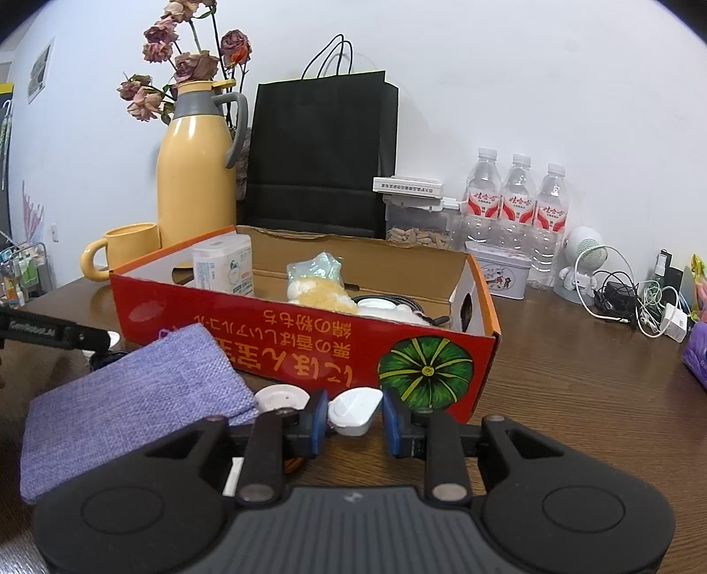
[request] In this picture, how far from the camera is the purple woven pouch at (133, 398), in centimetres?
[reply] That's 14.2 cm.
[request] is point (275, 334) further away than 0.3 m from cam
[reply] no
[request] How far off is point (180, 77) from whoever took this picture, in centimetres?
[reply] About 40.1 cm.
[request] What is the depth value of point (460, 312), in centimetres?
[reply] It's roughly 32.9 cm from the lens.
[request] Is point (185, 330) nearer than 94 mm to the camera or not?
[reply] no
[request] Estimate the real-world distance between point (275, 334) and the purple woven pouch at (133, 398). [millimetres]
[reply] My estimate is 103 mm.
